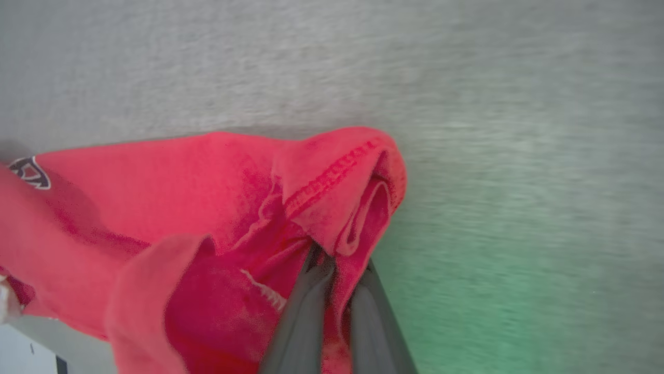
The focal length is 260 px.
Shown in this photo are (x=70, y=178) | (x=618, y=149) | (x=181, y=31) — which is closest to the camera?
(x=618, y=149)

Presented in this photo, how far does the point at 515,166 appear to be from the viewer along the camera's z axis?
0.277 ft

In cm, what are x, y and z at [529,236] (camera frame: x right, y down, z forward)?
(6.6, 1.6, 8.4)

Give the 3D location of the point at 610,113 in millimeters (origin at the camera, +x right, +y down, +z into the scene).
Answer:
(88, -24, 77)

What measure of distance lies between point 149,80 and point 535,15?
0.536 feet

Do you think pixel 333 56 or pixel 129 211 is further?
pixel 129 211

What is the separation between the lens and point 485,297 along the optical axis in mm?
90

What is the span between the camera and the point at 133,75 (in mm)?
127

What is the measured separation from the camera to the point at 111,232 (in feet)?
0.498

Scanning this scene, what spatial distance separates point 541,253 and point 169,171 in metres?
0.163

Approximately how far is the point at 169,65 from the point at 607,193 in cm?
18.1

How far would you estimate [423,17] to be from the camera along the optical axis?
0.296 feet

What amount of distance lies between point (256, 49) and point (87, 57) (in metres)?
0.112

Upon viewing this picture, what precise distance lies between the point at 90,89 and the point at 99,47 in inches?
0.94

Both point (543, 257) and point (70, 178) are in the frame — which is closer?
point (543, 257)

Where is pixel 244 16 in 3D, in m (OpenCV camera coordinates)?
(-0.038, -0.074, 0.109)

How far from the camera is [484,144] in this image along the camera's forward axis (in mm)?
87

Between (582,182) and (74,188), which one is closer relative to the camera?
(582,182)

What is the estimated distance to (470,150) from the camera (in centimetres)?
8.8

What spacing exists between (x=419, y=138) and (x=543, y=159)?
4.0cm

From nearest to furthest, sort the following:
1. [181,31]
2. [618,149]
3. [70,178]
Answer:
[618,149]
[181,31]
[70,178]

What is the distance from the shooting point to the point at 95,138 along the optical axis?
0.450ft

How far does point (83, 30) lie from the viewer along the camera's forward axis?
139mm
